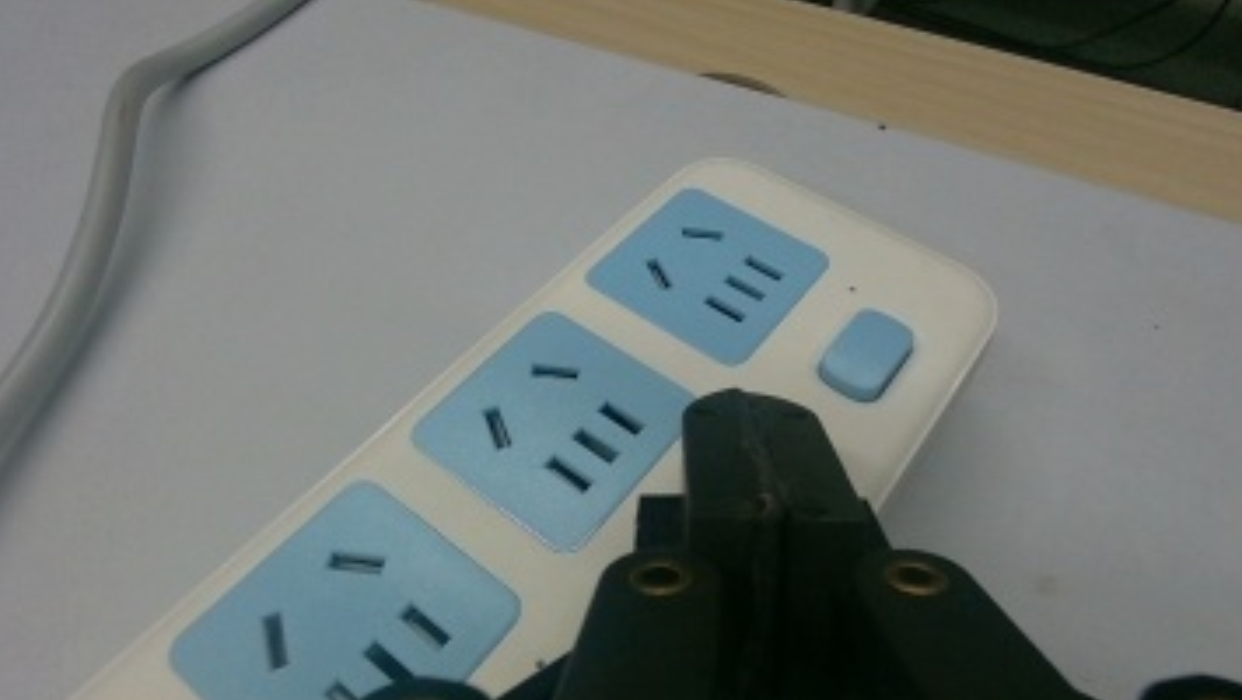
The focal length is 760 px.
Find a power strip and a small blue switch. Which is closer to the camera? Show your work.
Power strip: pixel (418, 575), depth ~ 10.6 cm
Small blue switch: pixel (872, 348), depth ~ 12.9 cm
Comparison: 10.6 < 12.9
Answer: power strip
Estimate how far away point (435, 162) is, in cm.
20.1
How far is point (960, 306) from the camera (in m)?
0.138
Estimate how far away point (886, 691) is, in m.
0.064
